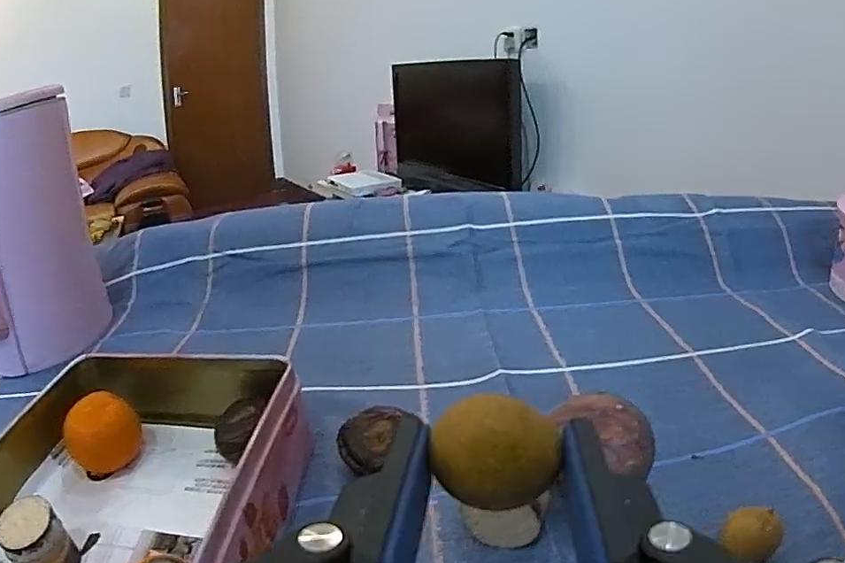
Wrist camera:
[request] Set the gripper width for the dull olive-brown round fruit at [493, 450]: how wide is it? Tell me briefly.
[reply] 2.7 cm or so.
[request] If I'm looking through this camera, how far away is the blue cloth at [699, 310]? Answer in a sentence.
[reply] It's roughly 40.8 cm from the lens.
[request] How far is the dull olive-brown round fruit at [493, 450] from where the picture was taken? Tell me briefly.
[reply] 10.6 cm from the camera.
